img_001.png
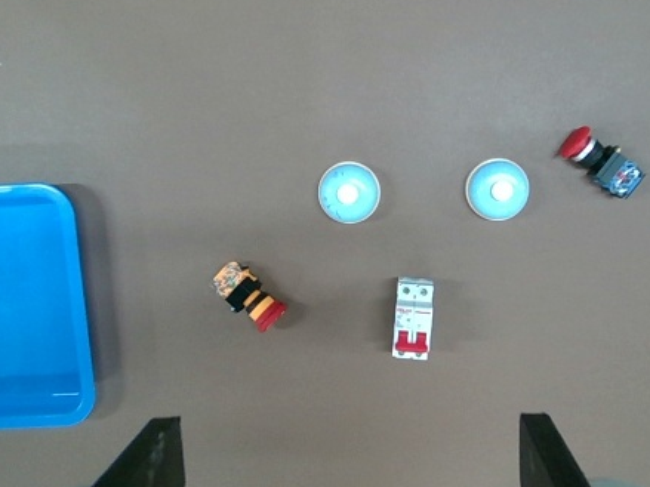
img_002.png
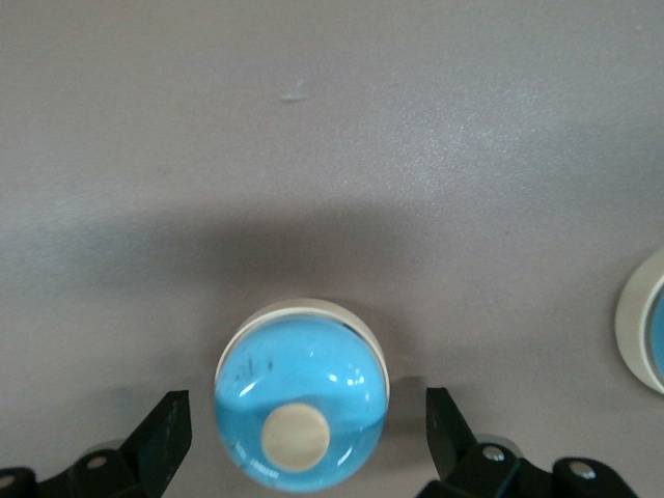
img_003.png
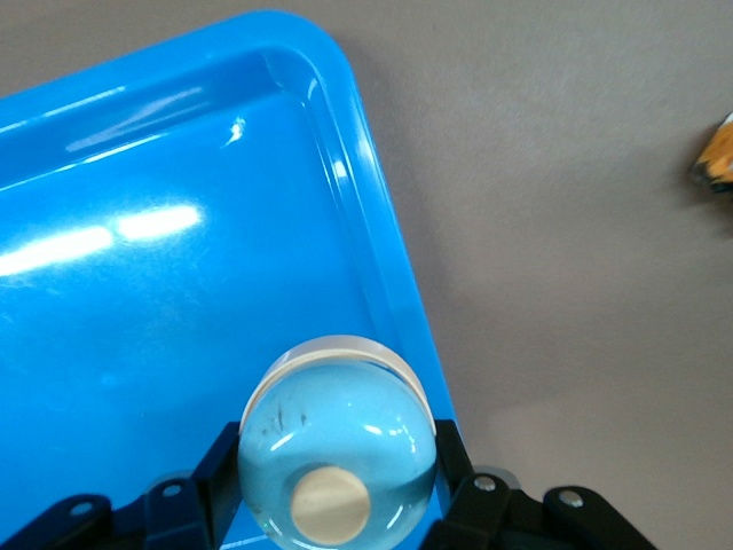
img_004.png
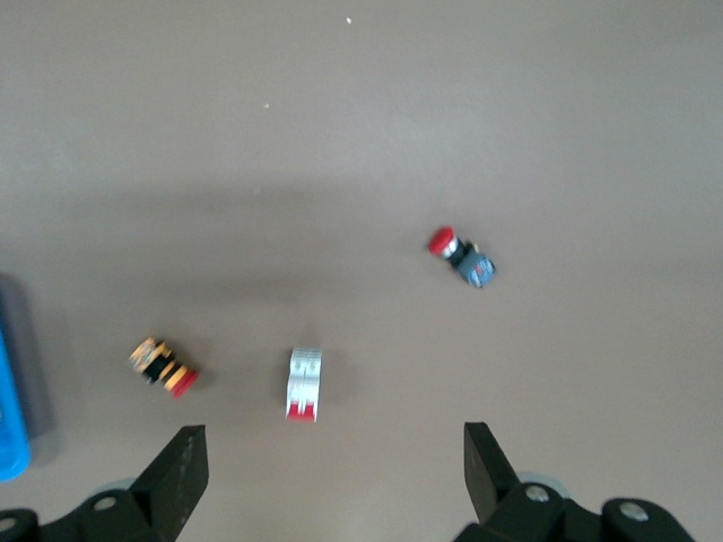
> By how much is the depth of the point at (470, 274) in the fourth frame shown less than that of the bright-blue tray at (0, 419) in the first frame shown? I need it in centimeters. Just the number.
15.7
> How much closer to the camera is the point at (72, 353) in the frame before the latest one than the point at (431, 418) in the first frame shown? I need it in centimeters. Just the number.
39.3
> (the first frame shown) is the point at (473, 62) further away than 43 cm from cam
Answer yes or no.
Yes
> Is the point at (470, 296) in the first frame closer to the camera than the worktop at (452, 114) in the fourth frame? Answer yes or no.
No
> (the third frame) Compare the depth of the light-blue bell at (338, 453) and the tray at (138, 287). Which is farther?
tray
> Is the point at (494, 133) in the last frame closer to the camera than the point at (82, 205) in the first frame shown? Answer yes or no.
Yes
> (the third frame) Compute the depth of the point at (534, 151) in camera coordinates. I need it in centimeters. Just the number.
20.7
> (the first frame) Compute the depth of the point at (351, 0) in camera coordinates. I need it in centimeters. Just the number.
57.1
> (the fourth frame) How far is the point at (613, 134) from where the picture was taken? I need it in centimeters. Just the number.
51.2
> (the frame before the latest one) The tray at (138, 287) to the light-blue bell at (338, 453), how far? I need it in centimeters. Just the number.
16.1
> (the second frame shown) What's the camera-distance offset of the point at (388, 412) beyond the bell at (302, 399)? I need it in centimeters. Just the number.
3.9
